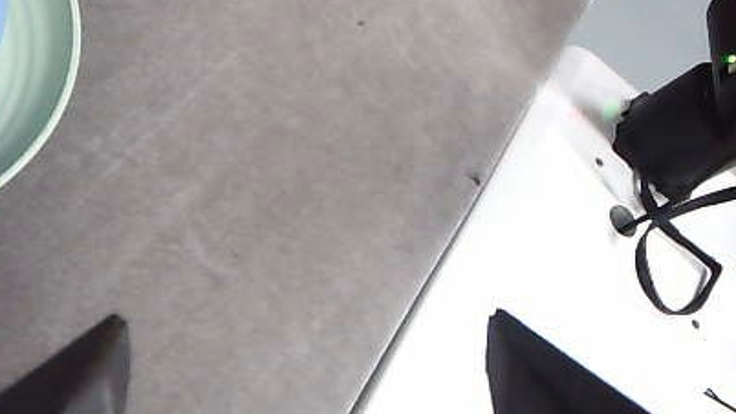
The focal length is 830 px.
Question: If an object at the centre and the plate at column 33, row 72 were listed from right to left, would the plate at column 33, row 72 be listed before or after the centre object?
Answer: After.

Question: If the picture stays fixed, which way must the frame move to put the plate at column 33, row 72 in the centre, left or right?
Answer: Left.

